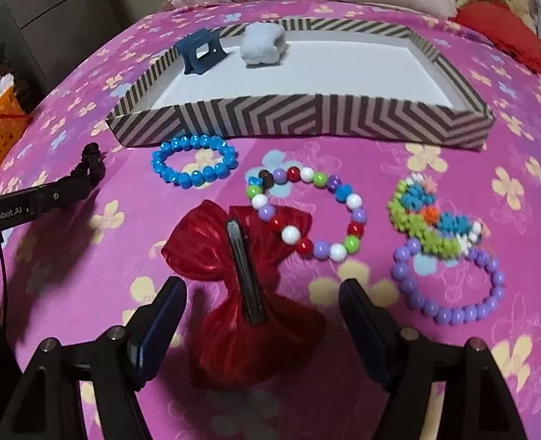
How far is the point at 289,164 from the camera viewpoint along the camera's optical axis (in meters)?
0.171

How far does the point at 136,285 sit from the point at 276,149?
0.439ft

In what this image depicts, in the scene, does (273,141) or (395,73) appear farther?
(395,73)

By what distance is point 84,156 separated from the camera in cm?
19.4

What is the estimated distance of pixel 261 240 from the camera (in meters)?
0.132

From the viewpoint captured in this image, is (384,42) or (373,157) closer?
(373,157)

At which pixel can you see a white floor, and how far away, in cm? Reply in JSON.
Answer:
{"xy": [327, 71], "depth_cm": 23.5}

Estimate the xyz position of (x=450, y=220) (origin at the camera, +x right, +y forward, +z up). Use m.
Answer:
(0.106, 0.124, -0.001)

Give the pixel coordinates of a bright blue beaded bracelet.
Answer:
(195,165)

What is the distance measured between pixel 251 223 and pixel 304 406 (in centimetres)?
9.8

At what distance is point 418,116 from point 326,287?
129mm

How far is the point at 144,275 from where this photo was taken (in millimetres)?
142

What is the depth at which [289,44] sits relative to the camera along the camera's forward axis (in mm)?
287

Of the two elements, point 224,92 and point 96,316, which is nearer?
point 96,316

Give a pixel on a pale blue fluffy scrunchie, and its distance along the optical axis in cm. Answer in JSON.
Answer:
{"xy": [262, 43], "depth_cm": 23.0}

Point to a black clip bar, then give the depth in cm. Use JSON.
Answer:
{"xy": [247, 292], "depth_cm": 11.0}

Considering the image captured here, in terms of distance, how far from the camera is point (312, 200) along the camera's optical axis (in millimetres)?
154

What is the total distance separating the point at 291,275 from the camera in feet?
0.431

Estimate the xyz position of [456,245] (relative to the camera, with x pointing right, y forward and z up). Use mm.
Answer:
(98, 108, -14)

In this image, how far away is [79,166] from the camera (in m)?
0.195

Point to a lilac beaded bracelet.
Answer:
(449, 283)

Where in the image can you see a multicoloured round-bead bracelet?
(307, 212)

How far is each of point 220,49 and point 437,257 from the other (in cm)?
33.4
